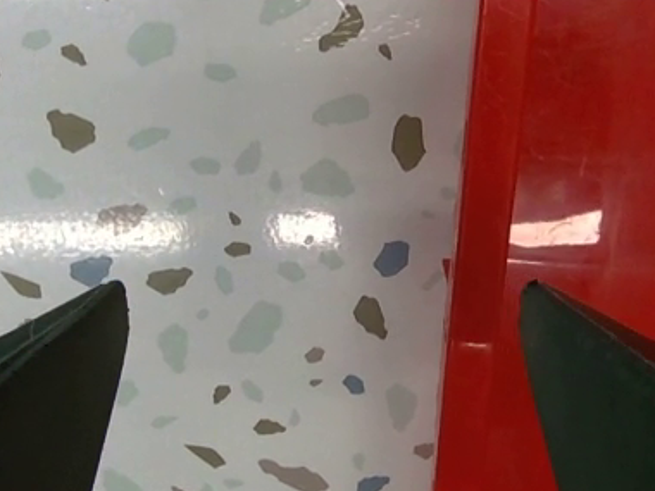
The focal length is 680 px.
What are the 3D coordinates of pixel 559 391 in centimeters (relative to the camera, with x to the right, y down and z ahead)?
(4.3, 2.7, 12.6)

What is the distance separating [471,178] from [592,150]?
92mm

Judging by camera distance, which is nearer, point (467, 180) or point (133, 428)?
point (467, 180)

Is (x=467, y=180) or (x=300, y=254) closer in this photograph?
(x=467, y=180)

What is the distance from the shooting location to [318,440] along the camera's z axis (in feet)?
0.955

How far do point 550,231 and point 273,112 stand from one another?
0.113 m

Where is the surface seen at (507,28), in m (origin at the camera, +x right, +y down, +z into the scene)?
(0.044, -0.053, 0.162)

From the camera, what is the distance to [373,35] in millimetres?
239

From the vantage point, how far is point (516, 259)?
0.846 feet

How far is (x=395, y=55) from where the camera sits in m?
0.241

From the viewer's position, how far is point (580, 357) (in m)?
0.115

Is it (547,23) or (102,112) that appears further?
(102,112)

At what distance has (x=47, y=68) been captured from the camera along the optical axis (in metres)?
0.250

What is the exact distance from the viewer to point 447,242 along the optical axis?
26.1cm

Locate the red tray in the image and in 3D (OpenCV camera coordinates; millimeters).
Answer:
[486,140], at (40, -27, 171)

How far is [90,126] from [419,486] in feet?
0.660

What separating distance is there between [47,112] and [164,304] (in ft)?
0.286

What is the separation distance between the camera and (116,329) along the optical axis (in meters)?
0.143
